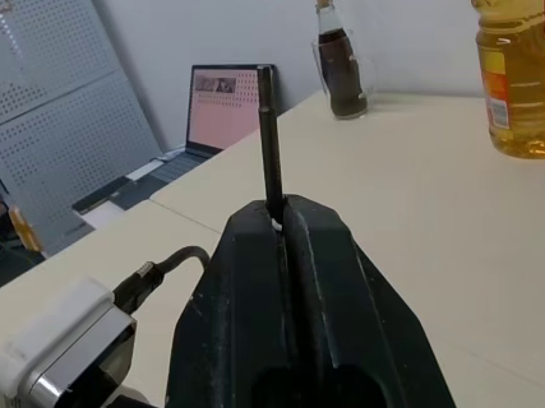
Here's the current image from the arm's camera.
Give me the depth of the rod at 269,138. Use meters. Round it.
0.10 m
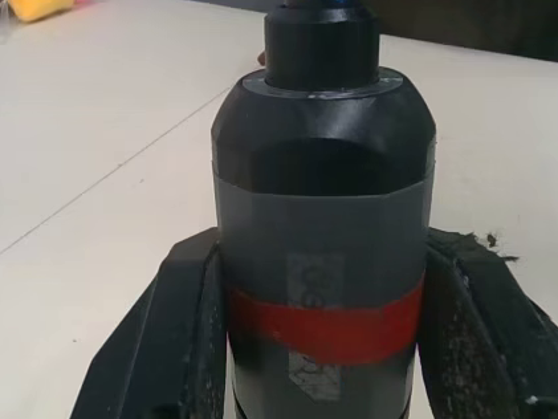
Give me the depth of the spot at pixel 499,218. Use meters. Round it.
0.34 m
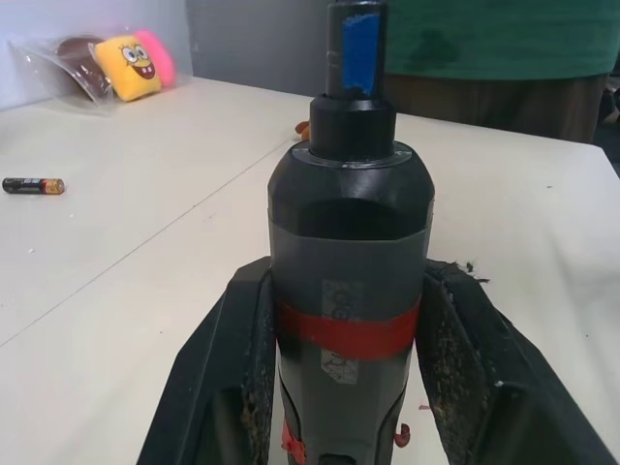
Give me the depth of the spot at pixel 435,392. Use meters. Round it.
0.08 m
